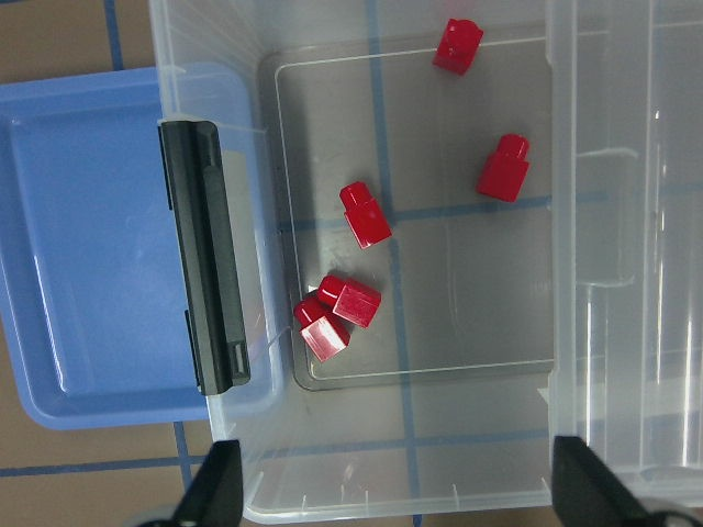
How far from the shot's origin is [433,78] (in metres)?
0.449

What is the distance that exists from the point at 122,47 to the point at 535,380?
49.8 cm

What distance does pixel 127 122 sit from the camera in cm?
47.0

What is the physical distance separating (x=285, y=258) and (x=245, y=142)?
124 mm

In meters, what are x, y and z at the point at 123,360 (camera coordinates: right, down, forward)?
(-0.235, 0.099, 0.513)

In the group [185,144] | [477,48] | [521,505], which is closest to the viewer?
[185,144]

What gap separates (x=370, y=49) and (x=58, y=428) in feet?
1.550

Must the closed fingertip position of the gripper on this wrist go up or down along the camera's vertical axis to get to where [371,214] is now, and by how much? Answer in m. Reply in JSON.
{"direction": "up", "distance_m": 0.100}

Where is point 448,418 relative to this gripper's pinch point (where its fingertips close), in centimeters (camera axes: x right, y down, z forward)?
(8.0, 9.7, 34.6)

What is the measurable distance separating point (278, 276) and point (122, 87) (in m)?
0.215

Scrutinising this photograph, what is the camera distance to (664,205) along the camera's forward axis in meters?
0.468

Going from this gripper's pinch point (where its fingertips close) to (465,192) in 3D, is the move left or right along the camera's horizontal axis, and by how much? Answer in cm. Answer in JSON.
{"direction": "right", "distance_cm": 8.8}

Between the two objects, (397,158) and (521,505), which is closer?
(521,505)

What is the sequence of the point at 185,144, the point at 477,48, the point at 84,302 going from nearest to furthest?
the point at 185,144 < the point at 477,48 < the point at 84,302

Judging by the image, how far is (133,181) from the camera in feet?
1.576

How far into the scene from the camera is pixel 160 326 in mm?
504

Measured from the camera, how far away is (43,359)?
506mm

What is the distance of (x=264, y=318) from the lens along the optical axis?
397mm

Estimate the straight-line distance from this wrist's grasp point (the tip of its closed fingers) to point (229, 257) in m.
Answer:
0.164

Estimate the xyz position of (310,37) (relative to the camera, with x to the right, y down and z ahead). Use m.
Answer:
(-0.040, -0.196, 0.442)

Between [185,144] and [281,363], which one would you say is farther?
[281,363]

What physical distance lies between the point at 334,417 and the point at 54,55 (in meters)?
0.431

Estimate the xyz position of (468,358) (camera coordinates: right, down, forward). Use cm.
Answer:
(10.9, 9.4, 49.5)

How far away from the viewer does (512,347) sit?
49.4 centimetres

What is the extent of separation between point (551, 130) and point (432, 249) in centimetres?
15.0

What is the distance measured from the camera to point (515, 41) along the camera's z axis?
0.441 meters

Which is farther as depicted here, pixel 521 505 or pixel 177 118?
pixel 521 505
